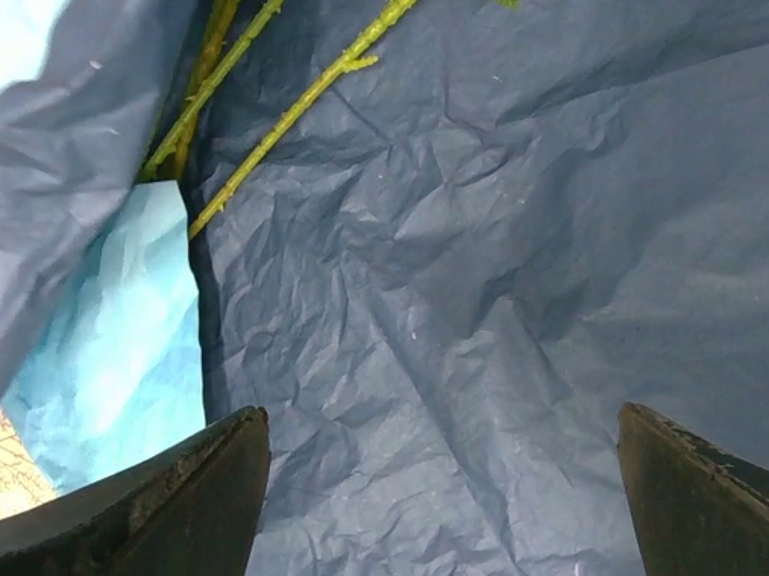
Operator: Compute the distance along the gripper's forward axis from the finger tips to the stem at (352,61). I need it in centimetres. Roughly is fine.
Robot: 19
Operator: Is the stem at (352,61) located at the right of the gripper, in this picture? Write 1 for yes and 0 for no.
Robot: 0
